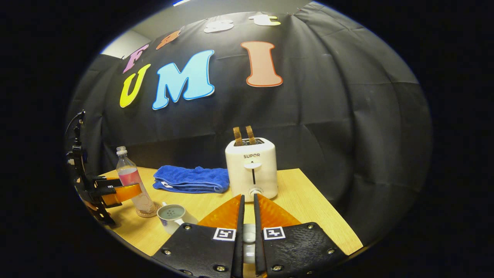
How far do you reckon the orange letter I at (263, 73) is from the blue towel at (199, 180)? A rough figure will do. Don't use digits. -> five hundred forty-five millimetres
